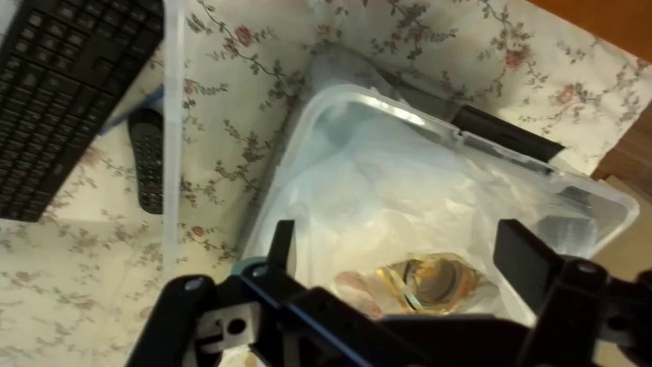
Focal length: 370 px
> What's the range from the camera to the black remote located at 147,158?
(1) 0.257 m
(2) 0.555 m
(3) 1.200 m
2
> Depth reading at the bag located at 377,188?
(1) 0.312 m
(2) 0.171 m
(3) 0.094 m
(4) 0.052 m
1
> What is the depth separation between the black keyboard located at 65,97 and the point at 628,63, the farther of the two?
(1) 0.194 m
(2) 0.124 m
2
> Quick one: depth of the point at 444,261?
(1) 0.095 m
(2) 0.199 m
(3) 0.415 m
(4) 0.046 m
3
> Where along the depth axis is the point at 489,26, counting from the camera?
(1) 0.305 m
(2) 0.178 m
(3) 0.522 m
3
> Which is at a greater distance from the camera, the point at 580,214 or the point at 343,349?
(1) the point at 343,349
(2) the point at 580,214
2
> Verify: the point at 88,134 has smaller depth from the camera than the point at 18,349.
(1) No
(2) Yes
2
